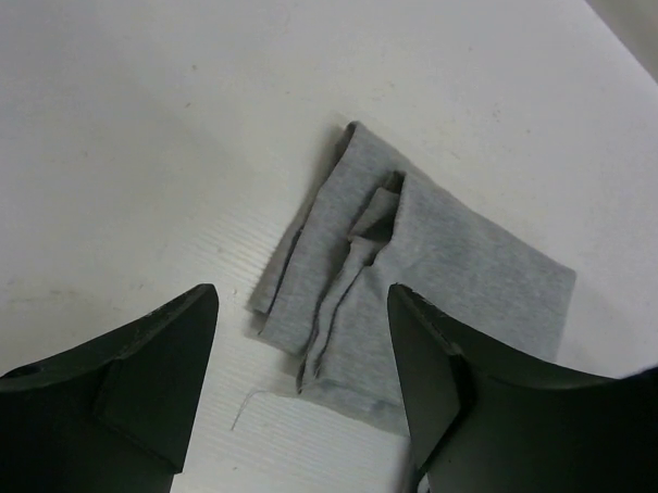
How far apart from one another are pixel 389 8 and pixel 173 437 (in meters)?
0.333

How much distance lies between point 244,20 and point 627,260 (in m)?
0.433

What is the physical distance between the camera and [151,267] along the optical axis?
0.735ft

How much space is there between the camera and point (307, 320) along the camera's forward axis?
26.0 centimetres

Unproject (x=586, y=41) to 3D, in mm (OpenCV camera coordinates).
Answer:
(273, -217, 455)

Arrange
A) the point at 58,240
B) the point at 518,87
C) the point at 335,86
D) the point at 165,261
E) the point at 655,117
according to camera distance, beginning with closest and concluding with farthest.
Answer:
the point at 58,240
the point at 165,261
the point at 335,86
the point at 518,87
the point at 655,117

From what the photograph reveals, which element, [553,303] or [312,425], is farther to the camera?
[553,303]

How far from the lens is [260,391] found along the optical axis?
24.5cm

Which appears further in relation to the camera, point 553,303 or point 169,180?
point 553,303

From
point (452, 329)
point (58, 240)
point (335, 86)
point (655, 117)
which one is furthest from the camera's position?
point (655, 117)

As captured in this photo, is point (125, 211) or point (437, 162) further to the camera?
point (437, 162)

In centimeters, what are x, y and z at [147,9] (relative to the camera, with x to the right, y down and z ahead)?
(-10.4, -13.7, 23.8)

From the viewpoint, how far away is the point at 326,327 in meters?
0.260

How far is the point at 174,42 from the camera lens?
0.244 m

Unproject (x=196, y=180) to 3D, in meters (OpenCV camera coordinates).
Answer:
(-0.076, -0.038, 0.241)

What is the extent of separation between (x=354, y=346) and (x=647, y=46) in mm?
526

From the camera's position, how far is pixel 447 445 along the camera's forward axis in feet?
0.283

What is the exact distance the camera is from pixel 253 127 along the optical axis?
26.2cm

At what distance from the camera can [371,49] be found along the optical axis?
314 millimetres

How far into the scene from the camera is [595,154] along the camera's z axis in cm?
43.9

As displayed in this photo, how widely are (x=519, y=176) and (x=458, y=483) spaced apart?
1.133 ft

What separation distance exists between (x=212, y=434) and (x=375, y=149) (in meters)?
0.198

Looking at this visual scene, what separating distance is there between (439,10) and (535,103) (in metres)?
0.128
